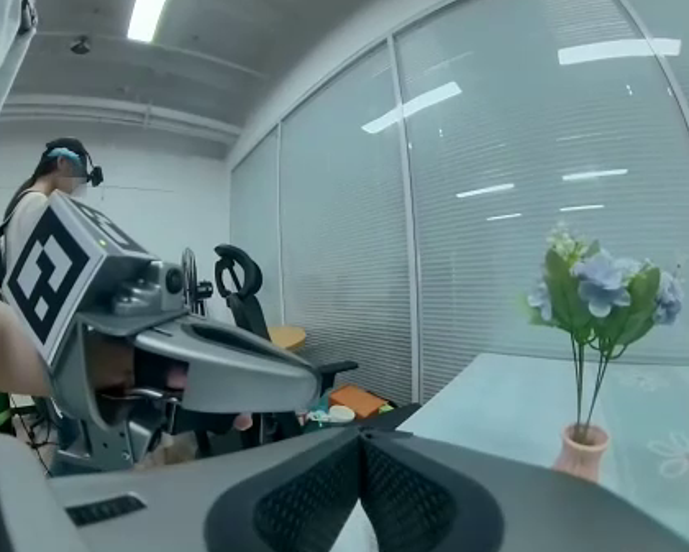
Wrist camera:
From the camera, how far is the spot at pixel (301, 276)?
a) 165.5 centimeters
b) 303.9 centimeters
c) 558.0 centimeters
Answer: a
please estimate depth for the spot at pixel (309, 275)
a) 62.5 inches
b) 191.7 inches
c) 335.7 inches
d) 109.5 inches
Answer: a
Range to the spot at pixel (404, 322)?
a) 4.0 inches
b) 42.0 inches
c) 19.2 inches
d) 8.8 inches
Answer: b
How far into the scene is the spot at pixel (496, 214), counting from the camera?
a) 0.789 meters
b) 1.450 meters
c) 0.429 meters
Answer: a
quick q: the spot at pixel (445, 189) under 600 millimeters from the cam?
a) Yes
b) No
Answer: b
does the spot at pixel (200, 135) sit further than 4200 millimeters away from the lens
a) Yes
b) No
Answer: b
